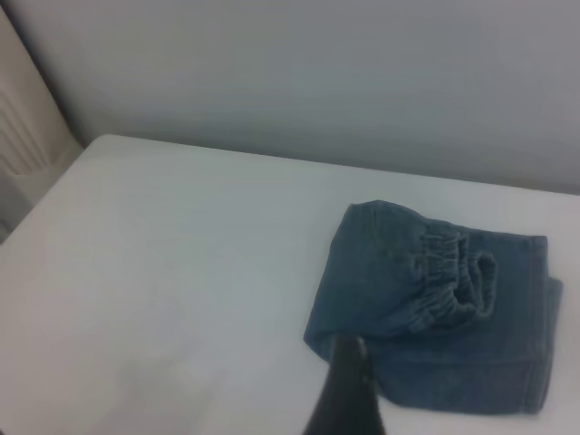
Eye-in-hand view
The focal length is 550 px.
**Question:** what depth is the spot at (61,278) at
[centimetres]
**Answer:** 92.2 centimetres

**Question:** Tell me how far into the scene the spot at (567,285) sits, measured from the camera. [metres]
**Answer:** 0.712 metres

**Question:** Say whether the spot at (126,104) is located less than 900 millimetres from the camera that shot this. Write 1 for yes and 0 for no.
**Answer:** 0

